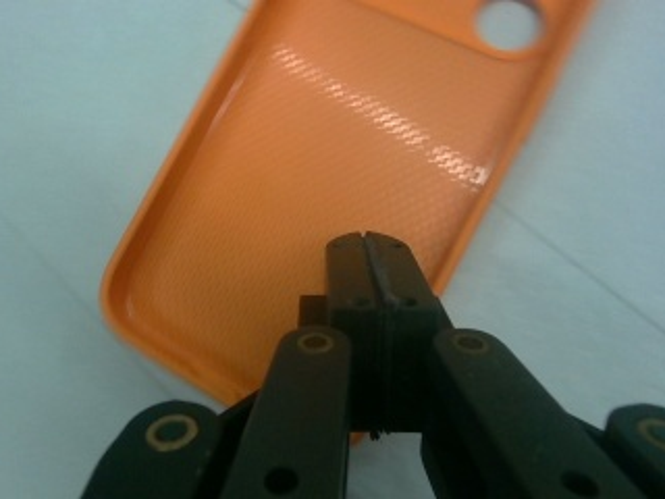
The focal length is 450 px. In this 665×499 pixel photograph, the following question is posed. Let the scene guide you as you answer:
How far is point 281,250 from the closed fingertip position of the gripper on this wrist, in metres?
0.02

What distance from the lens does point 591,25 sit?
0.12 m

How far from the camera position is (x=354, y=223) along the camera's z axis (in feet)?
0.38

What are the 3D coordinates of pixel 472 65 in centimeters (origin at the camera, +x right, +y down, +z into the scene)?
(3.6, -4.8, 11.8)

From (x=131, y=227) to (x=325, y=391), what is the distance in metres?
0.09

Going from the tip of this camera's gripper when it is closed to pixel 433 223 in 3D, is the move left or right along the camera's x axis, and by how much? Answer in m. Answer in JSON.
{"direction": "right", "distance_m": 0.019}

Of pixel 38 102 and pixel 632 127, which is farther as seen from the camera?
pixel 38 102

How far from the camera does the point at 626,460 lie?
55mm

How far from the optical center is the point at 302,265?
0.12 meters

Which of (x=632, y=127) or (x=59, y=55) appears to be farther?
(x=59, y=55)

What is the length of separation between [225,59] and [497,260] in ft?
0.30

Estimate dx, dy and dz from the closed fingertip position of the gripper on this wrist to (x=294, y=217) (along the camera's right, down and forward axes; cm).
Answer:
(-1.6, -1.5, 0.6)

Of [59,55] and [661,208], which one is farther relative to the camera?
[59,55]

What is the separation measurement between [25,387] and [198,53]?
0.346 feet

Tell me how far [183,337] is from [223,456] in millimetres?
67

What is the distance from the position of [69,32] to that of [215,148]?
0.204ft

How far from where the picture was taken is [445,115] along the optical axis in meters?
0.12

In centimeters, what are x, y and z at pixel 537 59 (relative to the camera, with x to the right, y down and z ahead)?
(5.2, -4.9, 11.6)

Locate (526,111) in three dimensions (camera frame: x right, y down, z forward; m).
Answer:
(0.049, -0.035, 0.115)

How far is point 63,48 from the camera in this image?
134 mm

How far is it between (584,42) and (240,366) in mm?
121

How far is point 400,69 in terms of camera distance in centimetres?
12.0

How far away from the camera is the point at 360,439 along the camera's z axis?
10.8 cm

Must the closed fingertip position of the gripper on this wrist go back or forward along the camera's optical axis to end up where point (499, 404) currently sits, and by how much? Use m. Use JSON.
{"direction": "back", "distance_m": 0.055}

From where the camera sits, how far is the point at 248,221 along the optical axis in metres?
0.12
